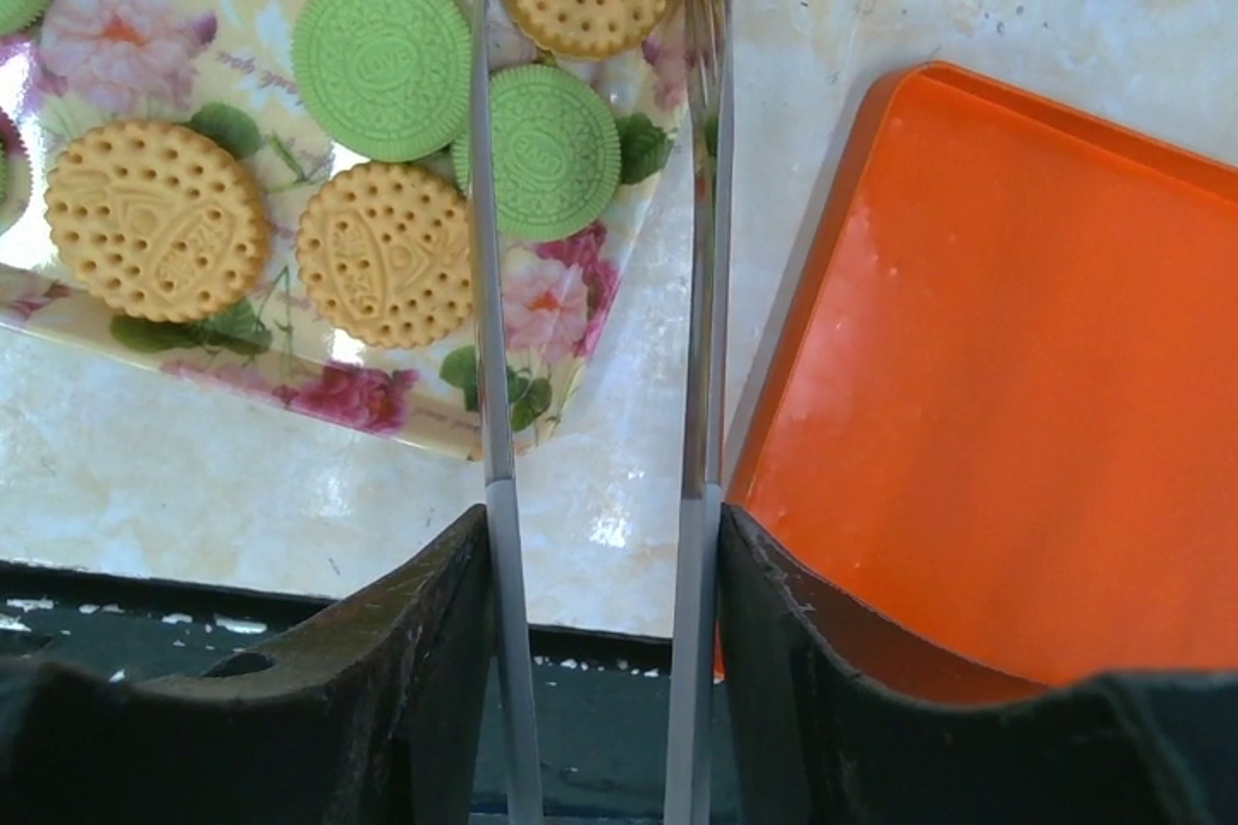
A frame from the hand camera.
If the robot picked up the floral tray at (181, 61), which horizontal direction would it need to carry it to reach the green cookie at (556, 136)?

right

Which side of the image would the green cookie at (556, 136) move toward on its way to the orange cookie at (155, 207), the left or the right?

left

With respect to the picture, does the floral tray at (181, 61) head down or up to reach the orange cookie at (155, 207)?

down

Can you confirm whether the green cookie at (556, 136) is wider than 7 centimeters? Return a boolean.

false

